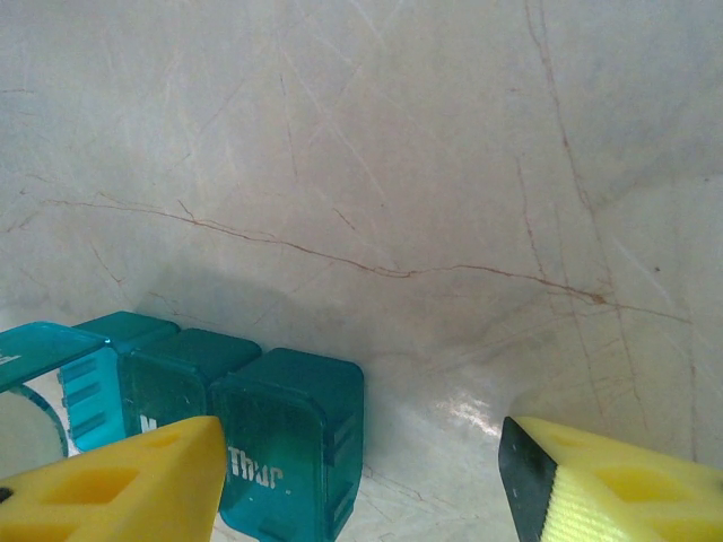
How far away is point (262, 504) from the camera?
0.096m

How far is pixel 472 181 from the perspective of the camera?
0.085 metres

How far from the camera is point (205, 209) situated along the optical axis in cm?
11.5

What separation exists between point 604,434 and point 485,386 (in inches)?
0.92

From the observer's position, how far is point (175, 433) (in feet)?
0.266

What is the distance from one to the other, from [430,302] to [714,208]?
50 mm

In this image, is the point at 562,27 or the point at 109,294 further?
the point at 109,294

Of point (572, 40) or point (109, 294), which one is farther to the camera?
point (109, 294)

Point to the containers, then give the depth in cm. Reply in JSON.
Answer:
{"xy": [295, 429], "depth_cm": 8.9}

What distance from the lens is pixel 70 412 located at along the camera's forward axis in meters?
0.106

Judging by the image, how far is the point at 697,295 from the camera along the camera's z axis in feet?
0.240

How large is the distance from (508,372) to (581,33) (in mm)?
62

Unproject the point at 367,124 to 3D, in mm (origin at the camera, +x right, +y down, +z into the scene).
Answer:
(2, -30, 91)

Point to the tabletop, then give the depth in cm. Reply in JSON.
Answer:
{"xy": [429, 169], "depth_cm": 8.8}

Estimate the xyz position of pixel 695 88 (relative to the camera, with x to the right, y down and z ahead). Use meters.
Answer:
(0.052, -0.028, 0.068)

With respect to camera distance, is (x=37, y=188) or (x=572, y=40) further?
(x=37, y=188)

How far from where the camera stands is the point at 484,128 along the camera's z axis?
82 millimetres

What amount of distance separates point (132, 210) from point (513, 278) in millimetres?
104

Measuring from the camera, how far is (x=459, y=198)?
0.284 feet
